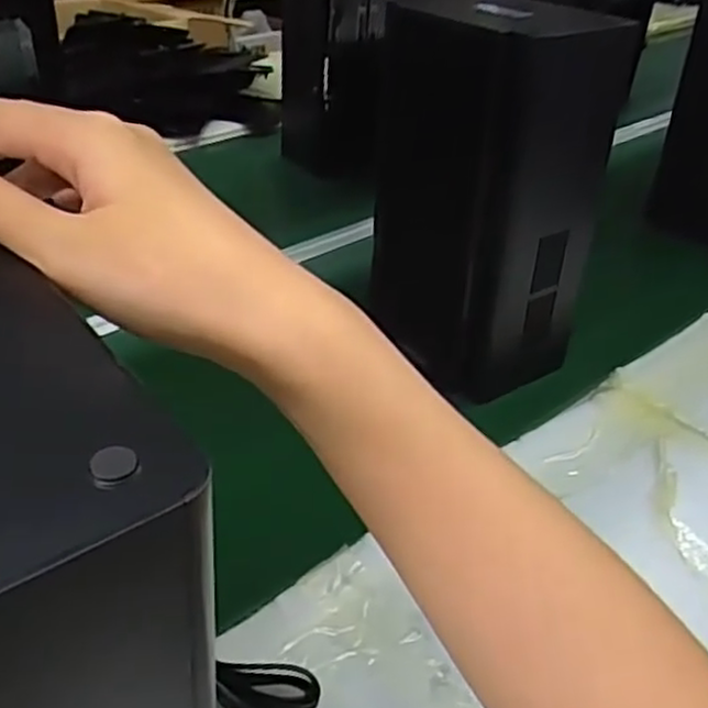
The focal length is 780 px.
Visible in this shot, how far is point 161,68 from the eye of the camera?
1.480m

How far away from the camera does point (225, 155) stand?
1.386 metres

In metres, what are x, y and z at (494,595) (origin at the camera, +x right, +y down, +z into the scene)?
(0.045, 0.077, 0.252)

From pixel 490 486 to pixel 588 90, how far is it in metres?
0.500

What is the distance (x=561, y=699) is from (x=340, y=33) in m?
1.098

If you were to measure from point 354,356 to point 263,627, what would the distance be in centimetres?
36.4

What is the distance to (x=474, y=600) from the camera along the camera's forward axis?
10.05 inches

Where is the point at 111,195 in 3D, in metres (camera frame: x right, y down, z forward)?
(-0.076, -0.050, 0.244)

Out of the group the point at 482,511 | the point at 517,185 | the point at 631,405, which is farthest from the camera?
the point at 631,405

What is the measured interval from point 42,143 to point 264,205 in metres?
1.181

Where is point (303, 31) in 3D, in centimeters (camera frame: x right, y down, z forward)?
(-7.5, -48.6, 118.0)

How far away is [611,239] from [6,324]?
1.122 metres

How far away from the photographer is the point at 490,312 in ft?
2.400

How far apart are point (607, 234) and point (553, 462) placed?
0.621 meters

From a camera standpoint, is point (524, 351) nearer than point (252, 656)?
No

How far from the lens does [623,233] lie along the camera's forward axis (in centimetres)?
120.7

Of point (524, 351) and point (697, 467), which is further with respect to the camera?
point (524, 351)

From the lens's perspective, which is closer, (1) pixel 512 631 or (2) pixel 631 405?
(1) pixel 512 631

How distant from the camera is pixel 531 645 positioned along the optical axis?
0.249m

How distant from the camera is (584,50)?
24.36 inches

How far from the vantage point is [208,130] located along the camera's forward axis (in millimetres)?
1367

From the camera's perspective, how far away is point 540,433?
72.7 cm

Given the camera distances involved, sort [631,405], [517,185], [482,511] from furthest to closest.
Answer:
1. [631,405]
2. [517,185]
3. [482,511]
